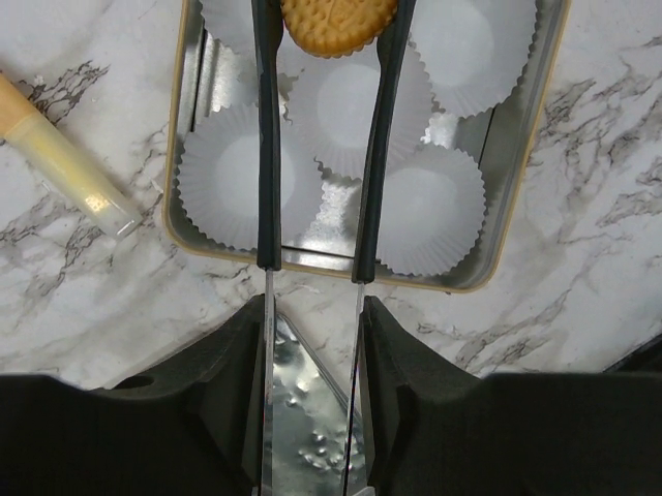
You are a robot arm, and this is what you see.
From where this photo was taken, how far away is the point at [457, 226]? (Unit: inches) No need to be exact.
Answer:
Around 10 inches.
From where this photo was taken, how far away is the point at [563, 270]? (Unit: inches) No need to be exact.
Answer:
Around 12 inches.
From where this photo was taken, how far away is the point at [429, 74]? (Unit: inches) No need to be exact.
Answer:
Around 10 inches.
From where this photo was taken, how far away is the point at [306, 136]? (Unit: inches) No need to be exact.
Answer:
Around 9 inches.
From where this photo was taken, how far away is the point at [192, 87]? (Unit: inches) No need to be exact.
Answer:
Around 9 inches.
